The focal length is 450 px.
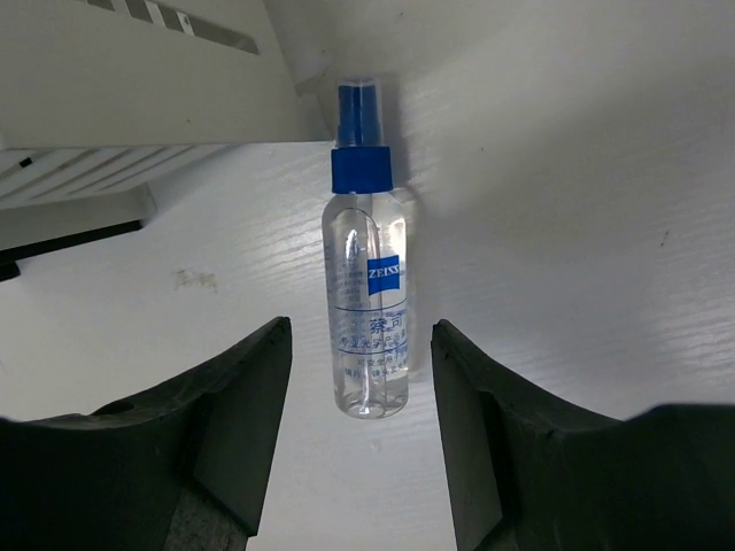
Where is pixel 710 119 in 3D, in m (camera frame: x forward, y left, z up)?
(0.146, -0.109, 0.050)

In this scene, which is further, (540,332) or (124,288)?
(124,288)

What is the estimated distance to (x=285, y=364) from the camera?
143mm

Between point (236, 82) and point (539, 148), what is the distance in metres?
0.106

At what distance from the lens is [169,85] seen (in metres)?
0.105

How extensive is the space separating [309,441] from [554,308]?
139 mm

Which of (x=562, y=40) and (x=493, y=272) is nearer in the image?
(x=562, y=40)

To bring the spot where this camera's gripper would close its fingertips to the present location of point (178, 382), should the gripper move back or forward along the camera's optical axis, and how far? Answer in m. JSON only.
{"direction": "back", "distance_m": 0.057}

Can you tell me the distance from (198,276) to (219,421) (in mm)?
153

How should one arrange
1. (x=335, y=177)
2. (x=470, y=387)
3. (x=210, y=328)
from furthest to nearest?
(x=210, y=328) → (x=335, y=177) → (x=470, y=387)

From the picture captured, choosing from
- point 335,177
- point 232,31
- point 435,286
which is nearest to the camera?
point 232,31

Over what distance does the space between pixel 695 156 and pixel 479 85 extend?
0.252 feet

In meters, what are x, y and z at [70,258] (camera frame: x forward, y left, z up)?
(0.247, 0.170, 0.007)

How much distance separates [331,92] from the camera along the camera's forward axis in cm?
17.9

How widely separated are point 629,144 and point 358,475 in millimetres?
192

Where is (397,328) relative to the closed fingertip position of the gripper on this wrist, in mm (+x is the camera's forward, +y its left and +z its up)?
(27, -14, -3)

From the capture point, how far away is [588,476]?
0.153ft

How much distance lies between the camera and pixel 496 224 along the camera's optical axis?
0.175 meters

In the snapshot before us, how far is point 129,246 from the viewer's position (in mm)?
232

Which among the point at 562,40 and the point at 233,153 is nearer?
the point at 562,40

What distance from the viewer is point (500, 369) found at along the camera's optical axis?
101 mm

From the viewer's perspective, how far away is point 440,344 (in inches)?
5.25

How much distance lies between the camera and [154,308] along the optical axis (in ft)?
0.781

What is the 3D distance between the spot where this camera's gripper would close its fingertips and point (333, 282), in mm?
32

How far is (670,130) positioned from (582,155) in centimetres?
2.8

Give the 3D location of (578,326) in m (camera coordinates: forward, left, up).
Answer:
(0.176, -0.079, -0.021)

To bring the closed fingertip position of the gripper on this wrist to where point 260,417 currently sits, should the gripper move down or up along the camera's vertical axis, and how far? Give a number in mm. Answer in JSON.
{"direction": "down", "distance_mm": 17}
